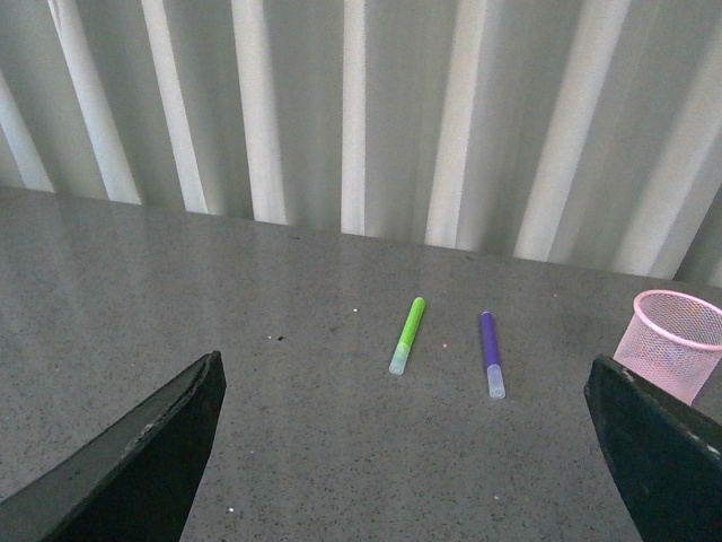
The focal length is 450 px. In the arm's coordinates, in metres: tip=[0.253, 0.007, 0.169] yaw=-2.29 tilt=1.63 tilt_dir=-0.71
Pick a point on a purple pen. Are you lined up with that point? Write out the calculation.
Purple pen: pixel (491, 353)
Going straight down, the gripper lands: below the picture
Error right in the picture: about 0.143 m
Error up in the picture: about 0.327 m
Picture right, in the arm's axes = (cos(yaw), sin(yaw)) = (cos(-2.29), sin(-2.29)) = (-0.659, -0.752)
Picture up, in the arm's axes = (-sin(yaw), cos(yaw)) = (0.752, -0.659)
Move = error right * picture right + error up * picture up = 0.143 * (-0.659, -0.752) + 0.327 * (0.752, -0.659) = (0.152, -0.323) m
New position = tip + move = (0.253, 0.007) + (0.152, -0.323) = (0.405, -0.316) m
Length of the move = sqrt(0.152^2 + (-0.323)^2) = 0.357 m
Lined up (within 0.02 m)? 0.357 >= 0.02, so no
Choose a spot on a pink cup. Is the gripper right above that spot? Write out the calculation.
Pink cup: pixel (674, 344)
Going straight down, the gripper lands: below the picture
Error right in the picture: about 0.282 m
Error up in the picture: about 0.255 m
Picture right, in the arm's axes = (cos(yaw), sin(yaw)) = (cos(-2.29), sin(-2.29)) = (-0.659, -0.752)
Picture up, in the arm's axes = (-sin(yaw), cos(yaw)) = (0.752, -0.659)
Move = error right * picture right + error up * picture up = 0.282 * (-0.659, -0.752) + 0.255 * (0.752, -0.659) = (0.006, -0.380) m
New position = tip + move = (0.253, 0.007) + (0.006, -0.380) = (0.259, -0.373) m
Length of the move = sqrt(0.006^2 + (-0.380)^2) = 0.380 m
Lined up (within 0.02 m)? 0.380 >= 0.02, so no
